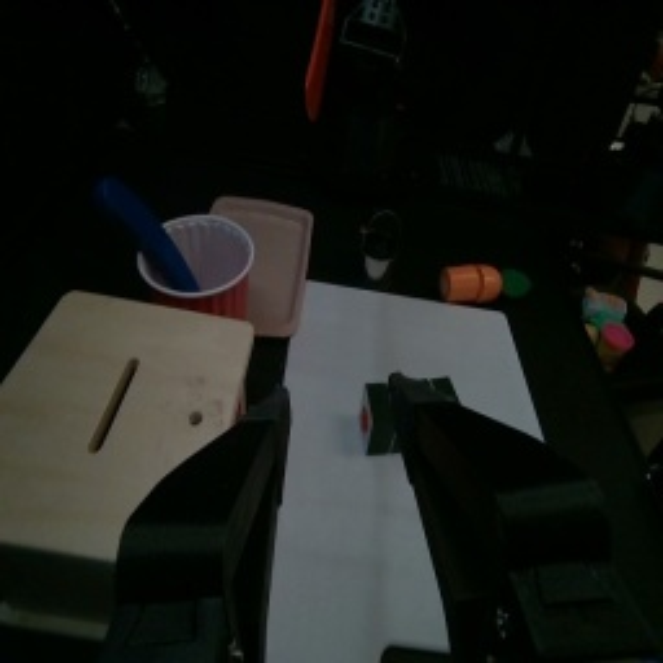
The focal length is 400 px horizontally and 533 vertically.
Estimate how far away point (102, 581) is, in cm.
23.1
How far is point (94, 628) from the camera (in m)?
0.281
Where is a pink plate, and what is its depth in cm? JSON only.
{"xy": [280, 260], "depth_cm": 55.5}
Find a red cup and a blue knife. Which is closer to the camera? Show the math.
Red cup: pixel (203, 260), depth: about 40.6 cm
Blue knife: pixel (146, 221), depth: about 33.9 cm
Compare the depths: 33.9 < 40.6
Closer to the camera: blue knife
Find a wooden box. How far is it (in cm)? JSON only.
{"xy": [115, 415], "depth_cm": 26.2}
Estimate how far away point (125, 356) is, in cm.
28.0
